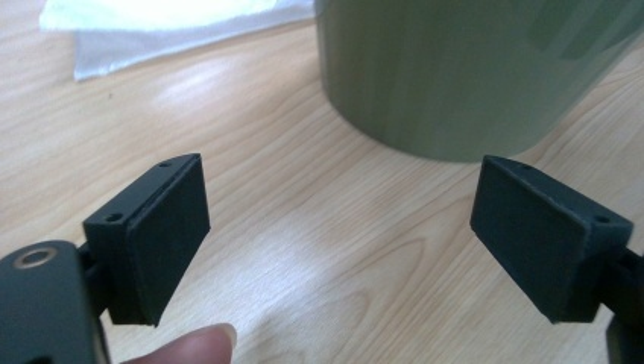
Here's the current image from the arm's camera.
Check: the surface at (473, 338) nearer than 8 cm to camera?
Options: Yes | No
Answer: No
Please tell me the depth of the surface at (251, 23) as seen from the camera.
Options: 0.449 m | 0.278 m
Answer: 0.278 m
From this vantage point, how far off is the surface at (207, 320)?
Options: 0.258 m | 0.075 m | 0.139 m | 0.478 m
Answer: 0.139 m
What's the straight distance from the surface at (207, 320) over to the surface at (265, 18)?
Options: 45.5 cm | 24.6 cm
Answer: 24.6 cm
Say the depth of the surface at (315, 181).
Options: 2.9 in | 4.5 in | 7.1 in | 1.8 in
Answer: 7.1 in
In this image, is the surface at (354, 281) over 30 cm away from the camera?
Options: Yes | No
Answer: No
